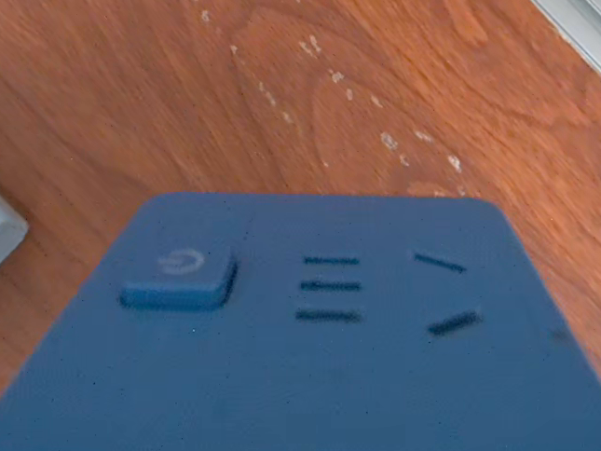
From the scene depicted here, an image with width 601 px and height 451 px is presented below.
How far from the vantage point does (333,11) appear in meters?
0.18

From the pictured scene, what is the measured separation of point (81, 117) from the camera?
0.17 metres

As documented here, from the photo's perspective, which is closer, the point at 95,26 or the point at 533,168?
the point at 95,26

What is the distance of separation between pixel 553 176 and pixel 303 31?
0.09 metres

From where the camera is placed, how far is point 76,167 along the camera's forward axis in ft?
0.54

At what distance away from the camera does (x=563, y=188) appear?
0.644 feet

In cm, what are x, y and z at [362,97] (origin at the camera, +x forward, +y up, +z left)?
(18.4, 3.6, -1.9)

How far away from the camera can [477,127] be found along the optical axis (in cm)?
19.2

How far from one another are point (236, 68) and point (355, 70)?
0.04 meters

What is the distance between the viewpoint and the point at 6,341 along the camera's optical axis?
0.524 ft

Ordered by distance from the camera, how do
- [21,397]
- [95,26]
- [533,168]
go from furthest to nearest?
[533,168]
[95,26]
[21,397]

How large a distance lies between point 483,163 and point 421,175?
0.070 feet

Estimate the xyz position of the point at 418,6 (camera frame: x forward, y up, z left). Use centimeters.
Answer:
(19.1, 6.5, -3.8)

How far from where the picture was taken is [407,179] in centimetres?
18.5

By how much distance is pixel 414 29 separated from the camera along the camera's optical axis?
0.622 ft

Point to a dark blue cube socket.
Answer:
(306, 448)

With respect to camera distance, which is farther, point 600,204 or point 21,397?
point 600,204

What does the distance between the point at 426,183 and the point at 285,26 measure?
60 millimetres
